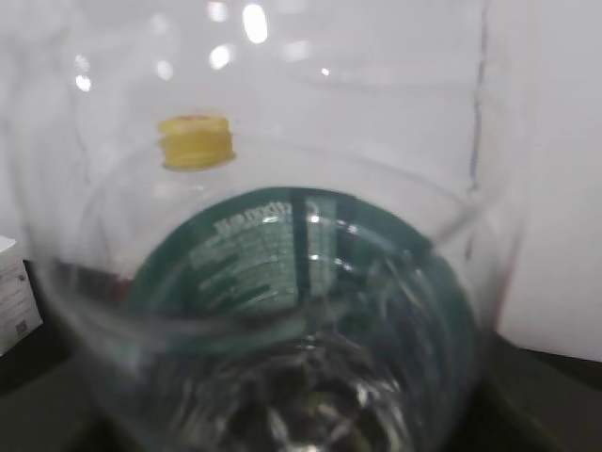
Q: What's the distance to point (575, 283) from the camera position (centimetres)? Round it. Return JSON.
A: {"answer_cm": 40}
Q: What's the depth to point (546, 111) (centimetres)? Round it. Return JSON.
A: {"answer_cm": 35}
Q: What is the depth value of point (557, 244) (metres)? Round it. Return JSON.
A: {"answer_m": 0.39}
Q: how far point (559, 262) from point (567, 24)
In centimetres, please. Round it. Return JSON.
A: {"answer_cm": 19}
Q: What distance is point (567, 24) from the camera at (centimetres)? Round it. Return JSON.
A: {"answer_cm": 33}
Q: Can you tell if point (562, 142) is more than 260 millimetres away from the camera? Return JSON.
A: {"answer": true}
